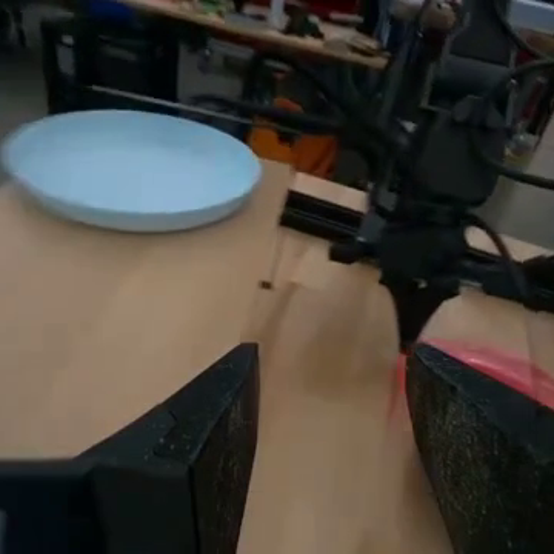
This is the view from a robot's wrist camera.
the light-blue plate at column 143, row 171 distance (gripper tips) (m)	0.307
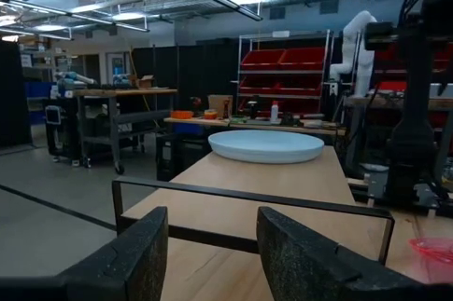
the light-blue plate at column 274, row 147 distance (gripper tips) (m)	0.374
